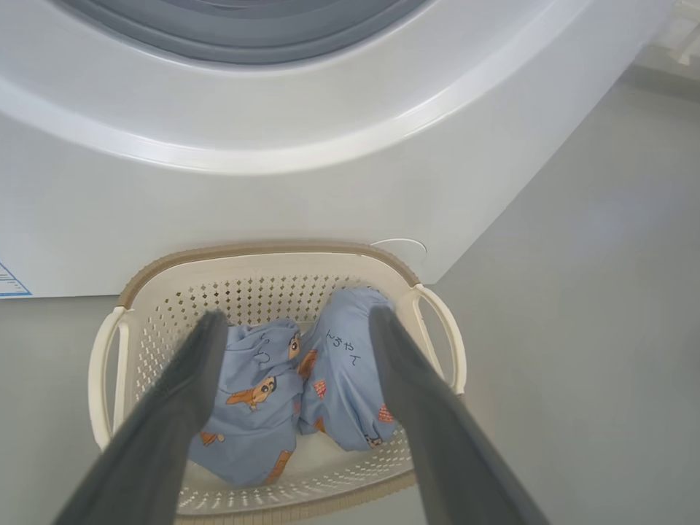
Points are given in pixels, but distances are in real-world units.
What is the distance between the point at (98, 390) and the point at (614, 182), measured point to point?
about 1073 mm
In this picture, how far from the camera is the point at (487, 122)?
about 285 mm
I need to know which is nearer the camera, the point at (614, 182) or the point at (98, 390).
the point at (98, 390)
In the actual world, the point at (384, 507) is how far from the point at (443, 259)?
about 280 mm
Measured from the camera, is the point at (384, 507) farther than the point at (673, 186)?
no
